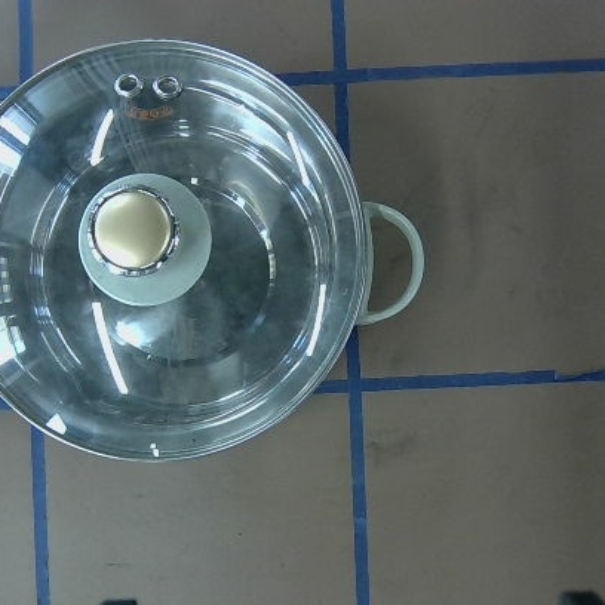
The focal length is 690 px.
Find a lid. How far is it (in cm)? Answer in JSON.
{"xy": [156, 236], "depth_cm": 33.0}
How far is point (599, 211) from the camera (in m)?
0.527
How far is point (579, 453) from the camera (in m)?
0.526
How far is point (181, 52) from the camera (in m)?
0.395
